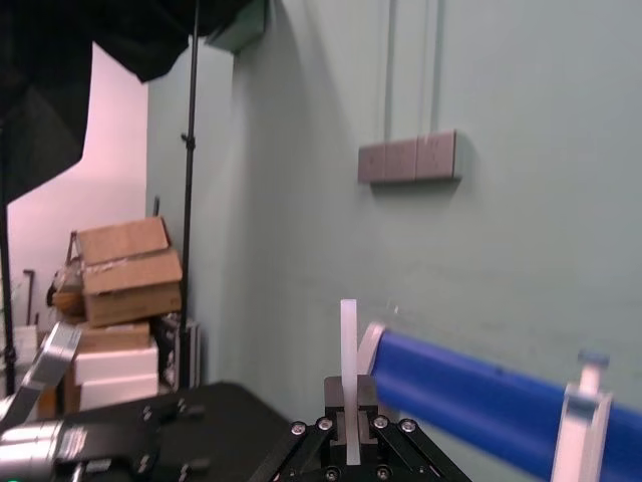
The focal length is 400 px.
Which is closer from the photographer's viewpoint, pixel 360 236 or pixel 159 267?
pixel 360 236

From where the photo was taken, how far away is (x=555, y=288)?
63.7cm

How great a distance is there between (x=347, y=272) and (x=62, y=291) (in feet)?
5.32

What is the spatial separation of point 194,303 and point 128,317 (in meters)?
0.28

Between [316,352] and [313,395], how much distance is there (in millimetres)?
126

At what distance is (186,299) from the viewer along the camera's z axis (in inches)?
48.90

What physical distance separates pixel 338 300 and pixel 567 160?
0.62 m

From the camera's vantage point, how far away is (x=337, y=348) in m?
1.06

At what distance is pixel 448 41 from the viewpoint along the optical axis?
30.88 inches

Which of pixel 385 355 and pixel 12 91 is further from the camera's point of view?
pixel 12 91

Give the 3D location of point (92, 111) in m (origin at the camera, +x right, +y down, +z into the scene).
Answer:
(-1.361, -0.793, 2.295)

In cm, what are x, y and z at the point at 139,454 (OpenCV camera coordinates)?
(-19.7, 22.1, 41.7)

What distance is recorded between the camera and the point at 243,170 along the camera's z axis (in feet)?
4.78

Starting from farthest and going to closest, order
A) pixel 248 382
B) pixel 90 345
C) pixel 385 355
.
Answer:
pixel 90 345 → pixel 248 382 → pixel 385 355

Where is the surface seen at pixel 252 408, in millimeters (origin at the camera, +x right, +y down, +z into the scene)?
(-145, 321, 785)

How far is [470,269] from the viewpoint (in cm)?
75.4

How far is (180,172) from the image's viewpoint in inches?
79.68

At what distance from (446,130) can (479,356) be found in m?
0.45

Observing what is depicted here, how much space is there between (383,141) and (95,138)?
2.08m

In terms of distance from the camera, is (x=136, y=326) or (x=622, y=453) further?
(x=136, y=326)

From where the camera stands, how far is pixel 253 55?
1392mm

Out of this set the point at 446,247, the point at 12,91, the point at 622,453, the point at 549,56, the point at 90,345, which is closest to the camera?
the point at 622,453

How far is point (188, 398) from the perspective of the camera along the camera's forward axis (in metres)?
0.81
